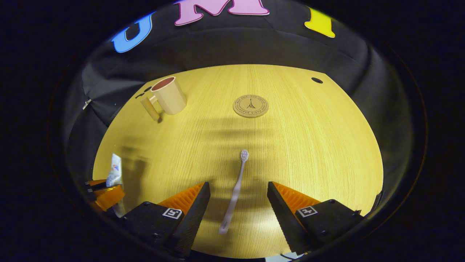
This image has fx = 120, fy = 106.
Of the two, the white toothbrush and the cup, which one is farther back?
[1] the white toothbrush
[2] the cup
2
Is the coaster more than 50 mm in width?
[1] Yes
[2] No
1
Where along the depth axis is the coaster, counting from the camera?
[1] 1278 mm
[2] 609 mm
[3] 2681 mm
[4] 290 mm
4
